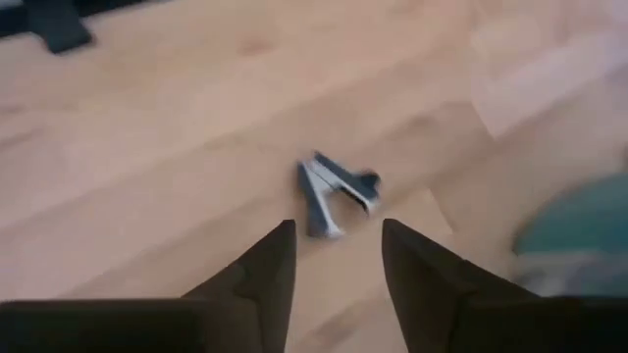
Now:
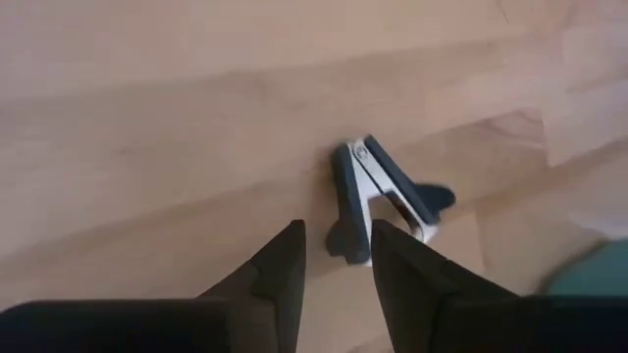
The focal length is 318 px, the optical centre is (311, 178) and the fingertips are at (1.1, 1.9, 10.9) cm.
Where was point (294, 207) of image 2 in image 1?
[277, 213]
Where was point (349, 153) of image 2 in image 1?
[304, 167]
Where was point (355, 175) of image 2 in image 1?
[311, 181]
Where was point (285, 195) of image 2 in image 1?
[268, 206]
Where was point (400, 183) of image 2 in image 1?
[345, 178]
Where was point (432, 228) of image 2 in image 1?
[374, 201]
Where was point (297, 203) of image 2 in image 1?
[279, 210]
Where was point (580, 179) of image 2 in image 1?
[528, 141]
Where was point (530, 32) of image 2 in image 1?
[440, 44]
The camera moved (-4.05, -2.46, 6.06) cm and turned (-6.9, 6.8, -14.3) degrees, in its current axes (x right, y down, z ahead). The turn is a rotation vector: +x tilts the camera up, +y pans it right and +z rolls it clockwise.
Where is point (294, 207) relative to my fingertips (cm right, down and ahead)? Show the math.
Same point in image 1: (277, 213)
Lens distortion: small
With the camera's turn undone = (277, 213) rotated by (6.9, -6.8, 14.3) degrees = (236, 161)
Shift in x = 236 - 294 = -58 px
Pixels from centre = 236 - 311 = -75 px
Depth = (focal length * move right - pixels from centre * move ahead) / shift = (318 * (-4.05) - (-75) * 6.06) / (-58) = (-1287.9 - (-454.5)) / (-58) = -833.4 / (-58) = 14.4 cm
Right of the camera = (x - centre x) * depth / focal length = (294 - 311) * 14.4 / 318 = -0.8 cm
Down from the camera = (y - centre y) * depth / focal length = (207 - 178) * 14.4 / 318 = 1.3 cm
From the fingertips = (right, down, depth) - fingertips = (-0.8, 1.3, 14.4) - (1.1, 1.9, 10.9) = (-1.9, -0.6, 3.5) cm
Between the fingers? no
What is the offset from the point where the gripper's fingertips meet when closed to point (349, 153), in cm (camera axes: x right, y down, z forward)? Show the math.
Same point in image 1: (304, 167)
Lens distortion: small
With the camera's turn undone = (304, 167) rotated by (6.9, -6.8, 14.3) degrees = (274, 122)
Shift in x = 274 - 349 = -75 px
Pixels from centre = 274 - 311 = -37 px
Depth = (focal length * move right - pixels from centre * move ahead) / shift = (318 * (-4.05) - (-37) * 6.06) / (-75) = (-1287.9 - (-224.22)) / (-75) = -1063.68 / (-75) = 14.2 cm
Right of the camera = (x - centre x) * depth / focal length = (349 - 311) * 14.2 / 318 = 1.7 cm
Down from the camera = (y - centre y) * depth / focal length = (153 - 178) * 14.2 / 318 = -1.1 cm
From the fingertips = (right, down, depth) - fingertips = (1.7, -1.1, 14.2) - (1.1, 1.9, 10.9) = (0.6, -3.0, 3.3) cm
Between the fingers? no
